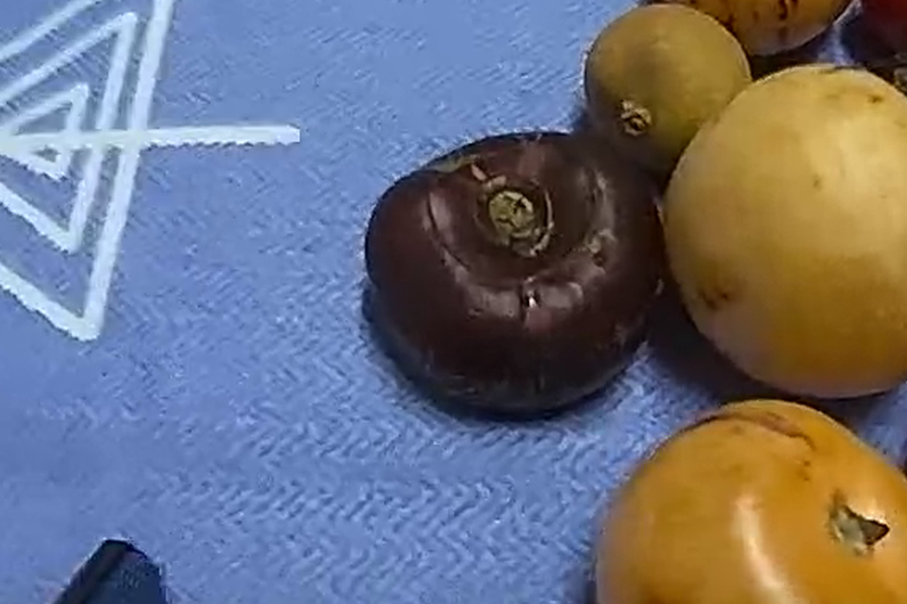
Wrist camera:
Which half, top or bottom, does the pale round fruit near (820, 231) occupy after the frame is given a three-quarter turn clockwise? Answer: top
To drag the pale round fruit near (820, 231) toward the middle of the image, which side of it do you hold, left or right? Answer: left
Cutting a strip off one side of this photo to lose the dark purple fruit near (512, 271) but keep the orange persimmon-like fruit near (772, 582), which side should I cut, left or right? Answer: left
